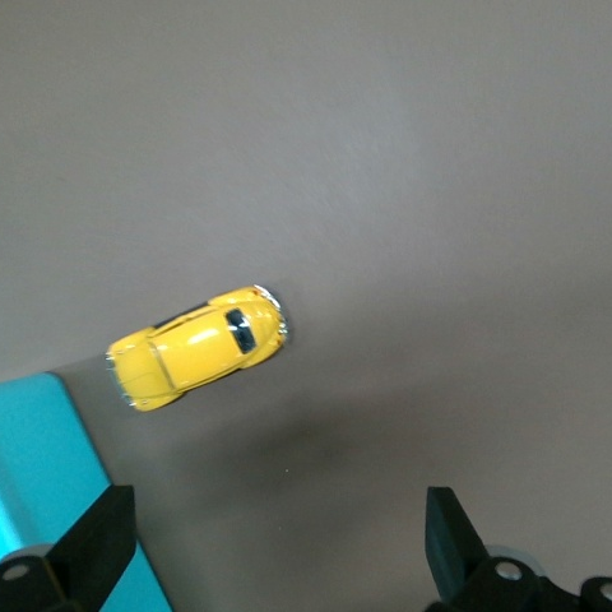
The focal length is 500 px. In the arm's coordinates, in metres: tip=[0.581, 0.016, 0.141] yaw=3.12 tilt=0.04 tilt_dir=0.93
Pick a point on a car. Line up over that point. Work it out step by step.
Car: at (231, 332)
Where the gripper would land: (303, 381)
Offset right in the image ≈ -0.038 m
Offset up in the image ≈ 0.037 m
Image right, in the arm's axes = (cos(yaw), sin(yaw)) = (cos(3.12), sin(3.12)) = (-1.000, 0.022)
Image up, in the arm's axes = (-sin(yaw), cos(yaw)) = (-0.022, -1.000)
Move = offset right * image right + offset up * image up = -0.038 * (-1.000, 0.022) + 0.037 * (-0.022, -1.000) = (0.037, -0.038) m
Goal = tip + move = (0.581, 0.016) + (0.037, -0.038) = (0.618, -0.022) m
Distance to move = sqrt(0.037^2 + (-0.038)^2) = 0.053 m
Already lined up (within 0.02 m)? 0.053 >= 0.02, so no
